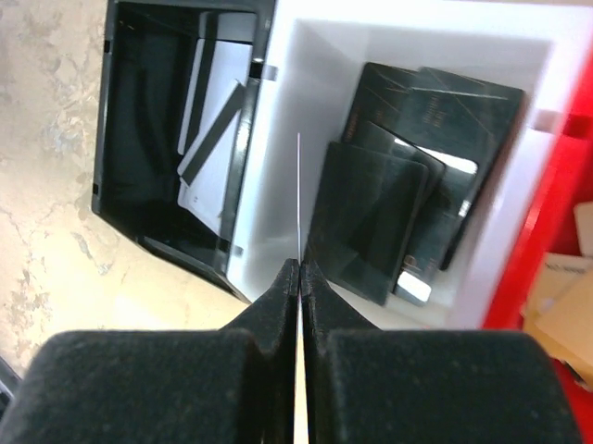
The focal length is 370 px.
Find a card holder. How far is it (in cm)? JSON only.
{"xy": [372, 190], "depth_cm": 21.0}
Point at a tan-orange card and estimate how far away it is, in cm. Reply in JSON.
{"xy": [567, 323], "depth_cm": 18.0}
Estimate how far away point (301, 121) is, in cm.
18.9
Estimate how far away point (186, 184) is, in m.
0.28
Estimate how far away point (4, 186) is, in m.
0.46
